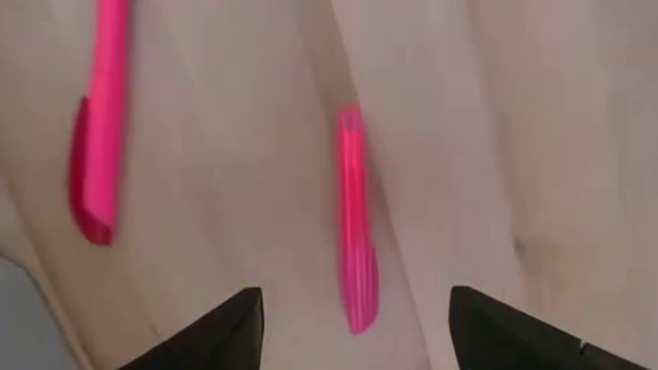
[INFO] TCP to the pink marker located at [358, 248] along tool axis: 0.06m
